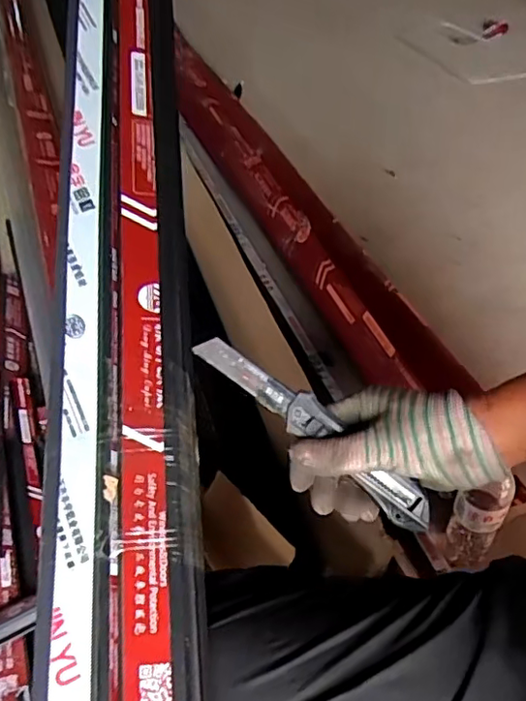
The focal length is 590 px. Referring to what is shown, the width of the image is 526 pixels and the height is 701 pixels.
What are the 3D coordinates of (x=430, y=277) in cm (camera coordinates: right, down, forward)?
(33.9, -14.3, 118.7)

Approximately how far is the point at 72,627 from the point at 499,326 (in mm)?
1012

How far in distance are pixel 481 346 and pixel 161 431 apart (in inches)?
34.78

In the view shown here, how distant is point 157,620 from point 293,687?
8.6 cm

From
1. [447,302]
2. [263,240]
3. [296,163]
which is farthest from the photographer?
[296,163]

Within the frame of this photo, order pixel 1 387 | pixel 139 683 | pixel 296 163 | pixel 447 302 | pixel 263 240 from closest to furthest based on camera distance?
pixel 139 683 → pixel 1 387 → pixel 447 302 → pixel 263 240 → pixel 296 163

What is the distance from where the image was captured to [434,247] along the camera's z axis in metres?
1.240

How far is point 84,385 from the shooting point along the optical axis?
14.04 inches

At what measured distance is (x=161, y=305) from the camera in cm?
39.4

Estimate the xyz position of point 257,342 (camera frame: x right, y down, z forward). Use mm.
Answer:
(-8, -10, 1082)

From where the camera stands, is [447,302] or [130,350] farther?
[447,302]

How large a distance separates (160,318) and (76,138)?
169mm

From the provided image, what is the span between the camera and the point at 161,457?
33.5 centimetres

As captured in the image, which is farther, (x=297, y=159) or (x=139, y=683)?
(x=297, y=159)

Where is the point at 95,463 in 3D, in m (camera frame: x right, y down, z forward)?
(-0.092, 0.064, 0.330)

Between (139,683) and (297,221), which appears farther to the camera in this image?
(297,221)

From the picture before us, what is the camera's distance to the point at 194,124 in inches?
67.17

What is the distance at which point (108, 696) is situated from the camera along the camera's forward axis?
10.75 inches

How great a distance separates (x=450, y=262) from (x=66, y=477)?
1.038 metres

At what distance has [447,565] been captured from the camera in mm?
756

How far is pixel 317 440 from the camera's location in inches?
15.70

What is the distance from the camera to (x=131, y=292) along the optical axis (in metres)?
0.395

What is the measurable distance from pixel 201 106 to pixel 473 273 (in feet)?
3.151
